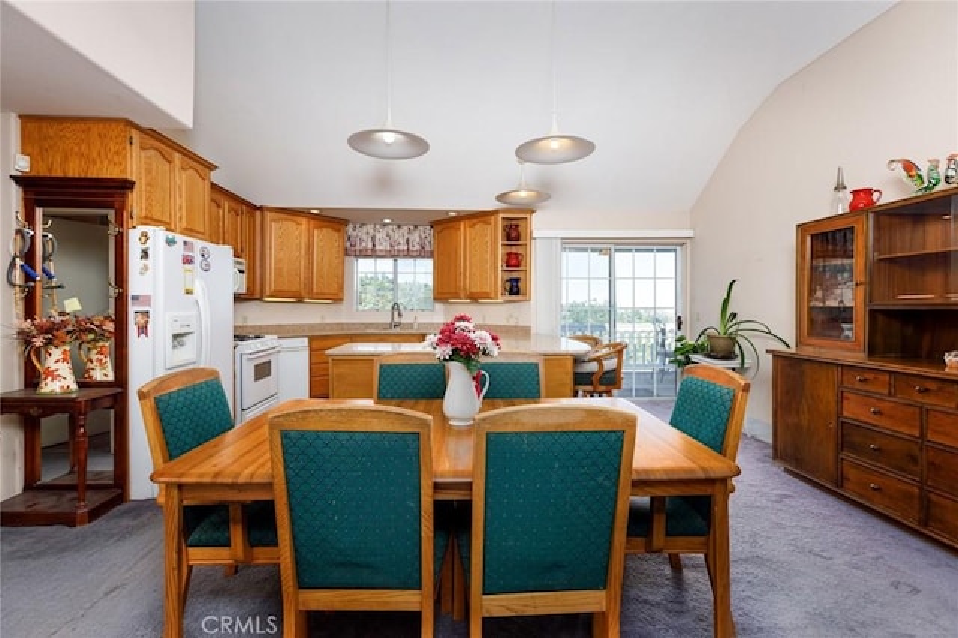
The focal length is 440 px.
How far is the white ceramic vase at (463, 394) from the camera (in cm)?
173.1
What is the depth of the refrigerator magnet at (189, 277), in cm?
299.8
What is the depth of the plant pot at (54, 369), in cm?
252.3
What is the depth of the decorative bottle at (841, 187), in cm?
305.0
